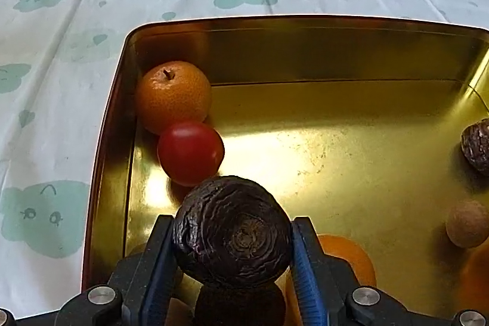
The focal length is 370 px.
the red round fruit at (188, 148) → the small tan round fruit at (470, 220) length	13.6 cm
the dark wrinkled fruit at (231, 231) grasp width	3.6 cm
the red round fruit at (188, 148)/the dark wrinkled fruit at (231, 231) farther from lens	the red round fruit
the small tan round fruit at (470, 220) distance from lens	14.1 cm
